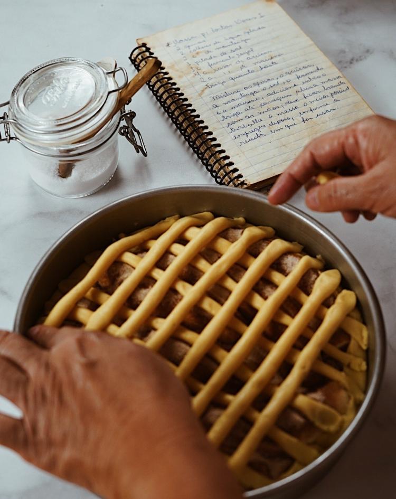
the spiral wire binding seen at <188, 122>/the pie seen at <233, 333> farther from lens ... The spiral wire binding
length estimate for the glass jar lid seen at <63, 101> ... 9.6 centimetres
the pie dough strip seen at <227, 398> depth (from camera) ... 53.8 centimetres
